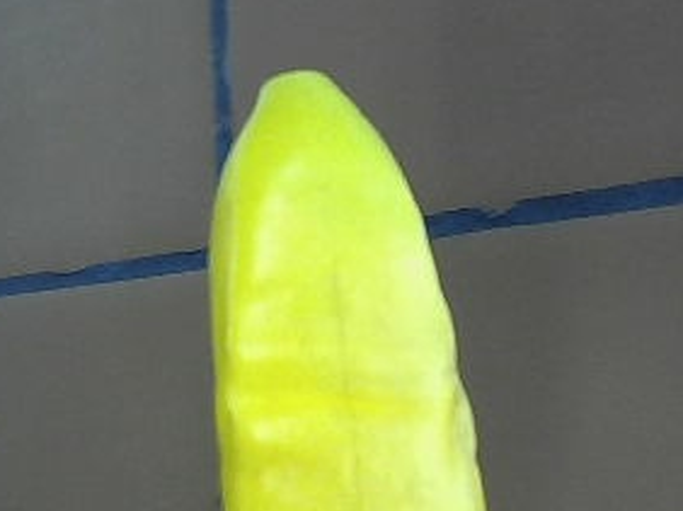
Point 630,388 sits 39.8 centimetres from the camera.
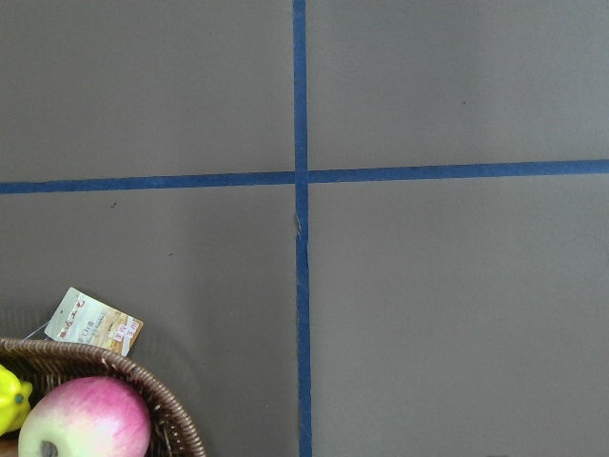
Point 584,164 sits 32.7 centimetres from the camera.
